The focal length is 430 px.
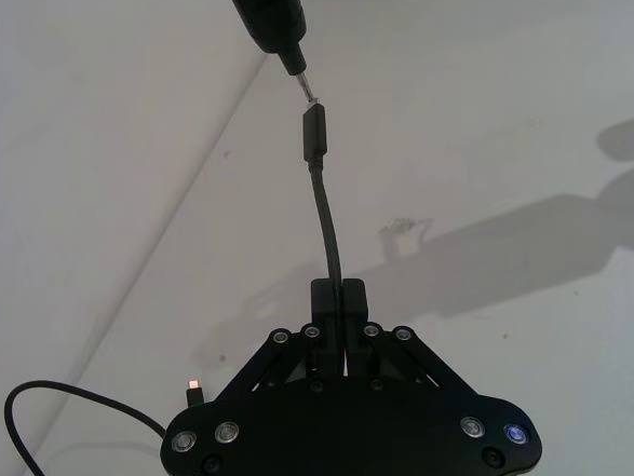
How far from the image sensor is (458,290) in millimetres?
290

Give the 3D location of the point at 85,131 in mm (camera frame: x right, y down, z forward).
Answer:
(-230, -107, 423)

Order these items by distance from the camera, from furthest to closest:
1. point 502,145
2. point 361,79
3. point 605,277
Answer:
point 361,79
point 502,145
point 605,277

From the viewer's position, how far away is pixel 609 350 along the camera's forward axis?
9.24 inches

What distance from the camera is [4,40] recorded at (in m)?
0.359

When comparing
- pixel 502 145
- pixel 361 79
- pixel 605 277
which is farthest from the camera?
pixel 361 79

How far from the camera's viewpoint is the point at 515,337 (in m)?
0.257

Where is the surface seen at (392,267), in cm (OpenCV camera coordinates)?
(5.7, 2.2, 32.2)

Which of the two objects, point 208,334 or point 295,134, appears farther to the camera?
point 295,134

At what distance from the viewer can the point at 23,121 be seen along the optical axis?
0.375 m

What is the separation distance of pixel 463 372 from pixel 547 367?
0.046m

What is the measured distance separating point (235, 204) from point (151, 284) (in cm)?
11.6

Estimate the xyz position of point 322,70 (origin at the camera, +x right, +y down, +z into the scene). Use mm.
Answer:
(8, -229, 580)

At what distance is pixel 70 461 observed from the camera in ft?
1.067

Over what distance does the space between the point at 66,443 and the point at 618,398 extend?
1.266 ft

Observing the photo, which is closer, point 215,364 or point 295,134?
point 215,364

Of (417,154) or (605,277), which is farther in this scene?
(417,154)

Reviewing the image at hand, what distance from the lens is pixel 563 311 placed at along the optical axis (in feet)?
0.846

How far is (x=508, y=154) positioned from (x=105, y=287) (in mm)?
415

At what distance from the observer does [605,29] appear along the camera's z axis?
0.436 metres

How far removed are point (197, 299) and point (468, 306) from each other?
228 mm

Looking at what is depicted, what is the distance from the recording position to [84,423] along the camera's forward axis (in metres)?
0.344

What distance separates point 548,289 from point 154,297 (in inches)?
13.03
